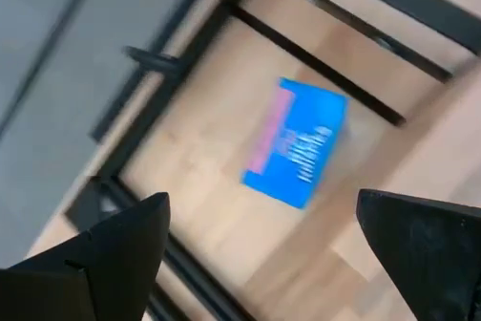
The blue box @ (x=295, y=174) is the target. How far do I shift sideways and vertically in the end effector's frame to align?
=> Right 1.2 inches, down 1.2 inches
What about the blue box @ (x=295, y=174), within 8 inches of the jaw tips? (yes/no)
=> Yes
